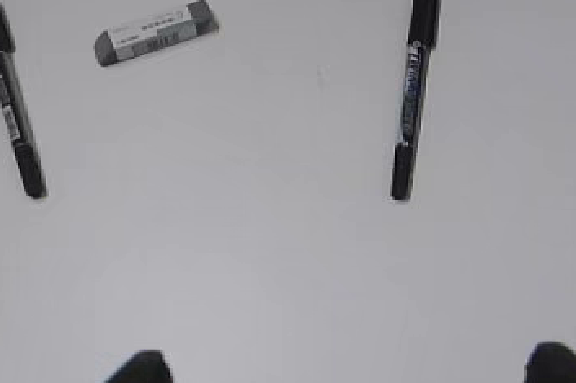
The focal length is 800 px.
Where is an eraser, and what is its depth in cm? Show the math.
Location: (144, 36)
Endpoints: (94, 52), (212, 13)
Span in pixels = √((212 - 94)² + (52 - 13)²) = 124 px
True span ≈ 6.5 cm
Depth = focal length × true span / span in pixels = 800 × 6.5 / 124 = 41.9 cm
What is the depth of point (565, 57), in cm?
42.5
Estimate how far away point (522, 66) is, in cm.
42.2
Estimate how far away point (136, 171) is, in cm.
39.4
